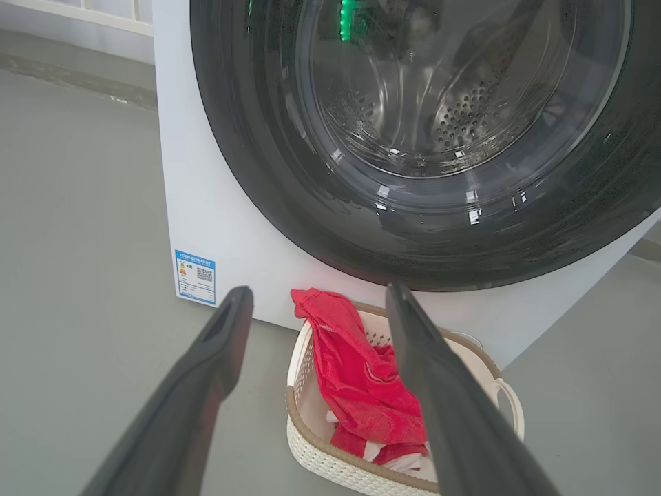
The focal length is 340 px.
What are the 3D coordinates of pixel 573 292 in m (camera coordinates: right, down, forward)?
(0.314, 0.057, 0.442)

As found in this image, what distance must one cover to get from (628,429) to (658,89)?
0.64 meters

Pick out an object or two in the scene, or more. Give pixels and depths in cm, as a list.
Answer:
- bare steel drum (463,117): 35.8 cm
- washer (208,207): 44.3 cm
- door (262,171): 36.4 cm

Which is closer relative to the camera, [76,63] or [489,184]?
[489,184]

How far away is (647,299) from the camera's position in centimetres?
95.1

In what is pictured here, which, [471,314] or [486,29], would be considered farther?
[471,314]

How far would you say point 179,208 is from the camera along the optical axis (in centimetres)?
45.1

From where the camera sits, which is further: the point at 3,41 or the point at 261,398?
the point at 3,41

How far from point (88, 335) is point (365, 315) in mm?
424

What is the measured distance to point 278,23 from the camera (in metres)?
0.30

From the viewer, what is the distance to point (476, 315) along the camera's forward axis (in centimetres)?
49.5

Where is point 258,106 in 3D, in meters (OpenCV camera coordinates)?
(-0.071, -0.141, 0.330)

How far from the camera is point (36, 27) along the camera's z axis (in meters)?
1.05

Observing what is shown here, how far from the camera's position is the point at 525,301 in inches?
18.22

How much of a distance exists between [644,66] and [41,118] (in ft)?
4.14

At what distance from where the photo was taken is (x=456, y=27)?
1.014 feet

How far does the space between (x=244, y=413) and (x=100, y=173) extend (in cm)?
67.7

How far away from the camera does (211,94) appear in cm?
32.1
